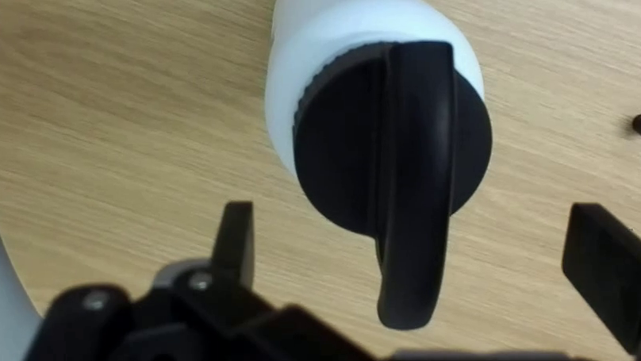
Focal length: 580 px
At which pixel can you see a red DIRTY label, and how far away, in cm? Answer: I don't see any red DIRTY label in this image.
